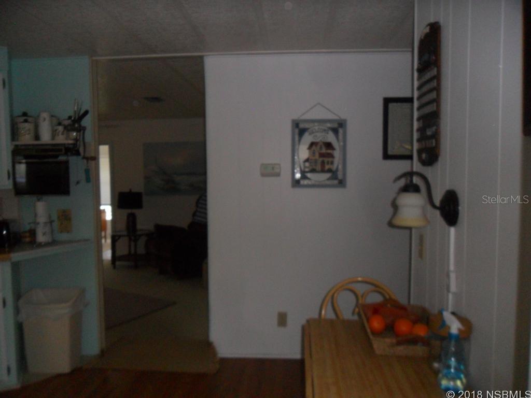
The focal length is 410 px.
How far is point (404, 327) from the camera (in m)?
1.57
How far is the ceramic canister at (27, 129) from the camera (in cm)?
297.6
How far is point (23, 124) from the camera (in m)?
3.03
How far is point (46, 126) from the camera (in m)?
2.86
